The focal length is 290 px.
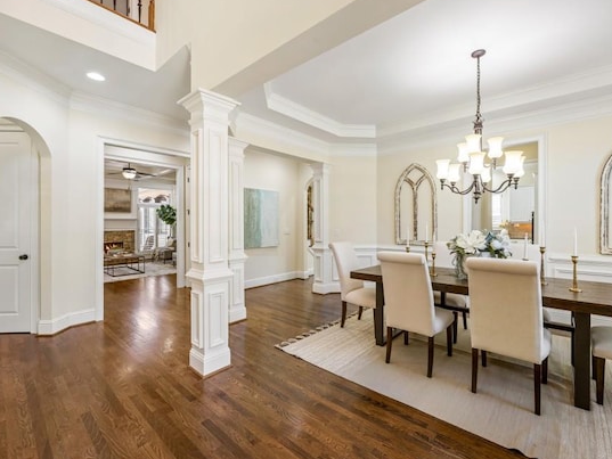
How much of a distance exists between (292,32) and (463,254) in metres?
2.36

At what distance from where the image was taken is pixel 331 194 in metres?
5.25

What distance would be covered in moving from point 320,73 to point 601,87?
3013 mm

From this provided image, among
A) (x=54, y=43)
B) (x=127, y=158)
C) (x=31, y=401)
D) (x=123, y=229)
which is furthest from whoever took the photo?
(x=123, y=229)

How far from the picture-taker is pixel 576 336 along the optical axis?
1969 millimetres

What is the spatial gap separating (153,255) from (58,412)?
7781 millimetres

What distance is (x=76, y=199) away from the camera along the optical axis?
11.4 feet

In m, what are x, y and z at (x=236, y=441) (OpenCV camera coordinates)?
(-0.40, 1.23, 1.68)

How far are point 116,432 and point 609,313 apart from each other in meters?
3.15

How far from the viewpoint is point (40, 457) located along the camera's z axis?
1573 mm

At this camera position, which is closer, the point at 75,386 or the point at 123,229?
the point at 75,386

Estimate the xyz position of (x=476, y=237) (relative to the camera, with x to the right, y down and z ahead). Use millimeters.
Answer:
(1561, 71, 2583)

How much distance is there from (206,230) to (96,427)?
4.71ft

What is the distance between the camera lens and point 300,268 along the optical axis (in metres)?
6.55

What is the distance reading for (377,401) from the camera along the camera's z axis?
205cm

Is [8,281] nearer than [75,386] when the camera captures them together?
No

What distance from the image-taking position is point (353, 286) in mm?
3510

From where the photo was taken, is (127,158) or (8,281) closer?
(8,281)

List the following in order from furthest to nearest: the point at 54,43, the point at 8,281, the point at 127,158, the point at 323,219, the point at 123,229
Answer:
the point at 123,229 > the point at 323,219 > the point at 127,158 > the point at 8,281 > the point at 54,43

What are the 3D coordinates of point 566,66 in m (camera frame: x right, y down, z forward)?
(2.73, -1.70, 2.92)

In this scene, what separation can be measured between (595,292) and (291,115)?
3582 millimetres

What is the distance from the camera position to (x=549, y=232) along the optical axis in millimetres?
3595

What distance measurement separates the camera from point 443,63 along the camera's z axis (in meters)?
2.85
